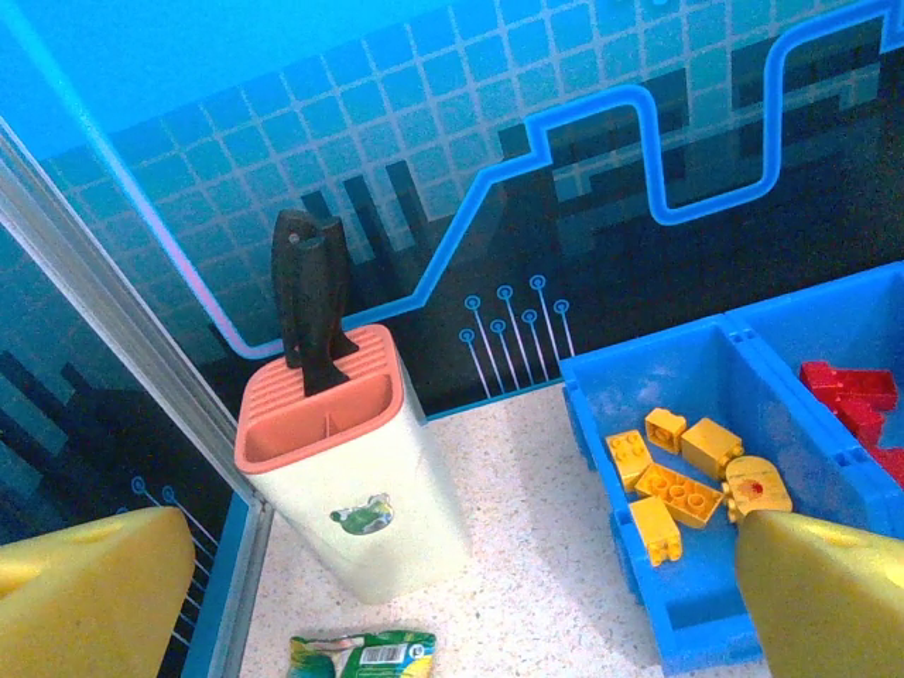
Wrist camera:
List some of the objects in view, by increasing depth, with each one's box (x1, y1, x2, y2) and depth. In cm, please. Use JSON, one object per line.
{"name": "white plastic container", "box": [236, 325, 469, 603], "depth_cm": 39.2}
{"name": "blue plastic bin", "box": [562, 316, 888, 675], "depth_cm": 40.9}
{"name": "red toy brick", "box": [869, 448, 904, 487], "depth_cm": 41.4}
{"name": "yellow toy brick", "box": [630, 497, 682, 566], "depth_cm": 42.8}
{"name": "yellow toy brick", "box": [722, 455, 792, 523], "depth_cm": 43.5}
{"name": "red toy brick", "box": [801, 362, 898, 412], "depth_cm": 44.8}
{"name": "yellow toy brick", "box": [636, 463, 723, 528], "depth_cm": 44.9}
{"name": "red toy brick", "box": [838, 400, 884, 448], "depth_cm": 45.1}
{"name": "yellow toy brick", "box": [681, 418, 744, 480], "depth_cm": 47.8}
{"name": "blue plastic bin", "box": [726, 263, 904, 538], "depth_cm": 47.9}
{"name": "yellow toy brick", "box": [644, 408, 686, 455], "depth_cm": 50.7}
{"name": "yellow toy brick", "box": [606, 429, 653, 492], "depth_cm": 51.0}

